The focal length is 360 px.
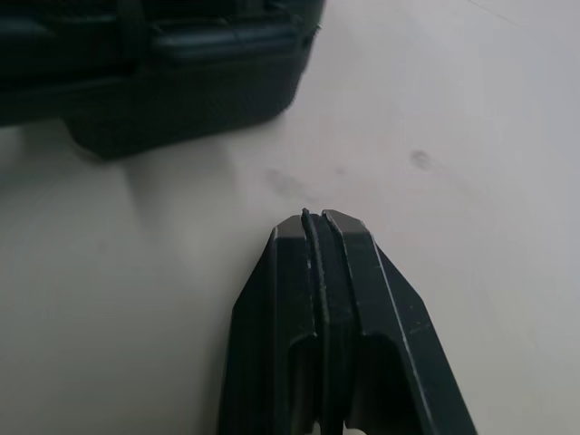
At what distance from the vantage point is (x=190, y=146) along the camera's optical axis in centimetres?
10.6

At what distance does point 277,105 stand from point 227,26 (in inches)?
1.36

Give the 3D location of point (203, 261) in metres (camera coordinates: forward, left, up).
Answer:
(0.091, 0.022, -0.011)

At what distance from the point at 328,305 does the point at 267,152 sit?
0.210ft

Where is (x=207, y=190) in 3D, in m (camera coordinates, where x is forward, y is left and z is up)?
(0.101, 0.023, 0.008)

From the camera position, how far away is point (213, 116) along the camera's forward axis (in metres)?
0.096

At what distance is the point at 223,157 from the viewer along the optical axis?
0.108 metres

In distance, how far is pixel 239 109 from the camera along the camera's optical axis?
9.9 centimetres

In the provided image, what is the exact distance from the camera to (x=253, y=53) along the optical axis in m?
0.078

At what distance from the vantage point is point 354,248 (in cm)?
6.9

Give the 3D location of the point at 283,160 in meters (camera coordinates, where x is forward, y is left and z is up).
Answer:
(0.112, 0.002, 0.018)

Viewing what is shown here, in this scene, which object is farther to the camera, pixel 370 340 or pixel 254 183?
pixel 254 183

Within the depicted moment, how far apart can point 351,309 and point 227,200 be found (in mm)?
54

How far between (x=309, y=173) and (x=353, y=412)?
69 mm

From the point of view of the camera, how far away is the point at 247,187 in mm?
105

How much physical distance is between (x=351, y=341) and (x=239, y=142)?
0.241ft

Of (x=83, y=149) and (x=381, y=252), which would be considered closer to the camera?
(x=381, y=252)

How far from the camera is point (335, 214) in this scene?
0.082 m

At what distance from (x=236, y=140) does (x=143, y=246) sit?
0.044 m

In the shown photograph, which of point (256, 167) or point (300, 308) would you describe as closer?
point (300, 308)

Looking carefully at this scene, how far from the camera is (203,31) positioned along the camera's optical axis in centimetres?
7.1
